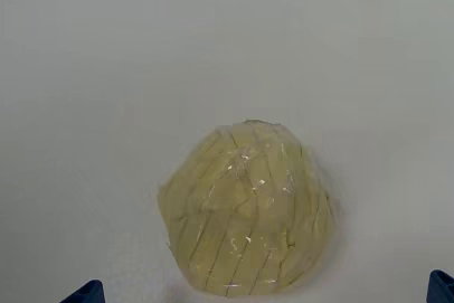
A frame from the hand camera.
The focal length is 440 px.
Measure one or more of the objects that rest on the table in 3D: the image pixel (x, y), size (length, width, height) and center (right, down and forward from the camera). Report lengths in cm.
- yellow plastic-wrapped ball: [248, 211], [5.9, 5.8, 6.3], [0.7, 2.6, 17.1] cm

